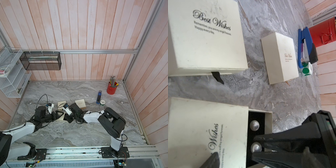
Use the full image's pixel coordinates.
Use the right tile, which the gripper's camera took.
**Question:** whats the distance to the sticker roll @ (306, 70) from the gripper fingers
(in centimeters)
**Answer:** 38.2 centimeters

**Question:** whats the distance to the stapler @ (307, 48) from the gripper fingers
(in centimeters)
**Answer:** 39.3 centimeters

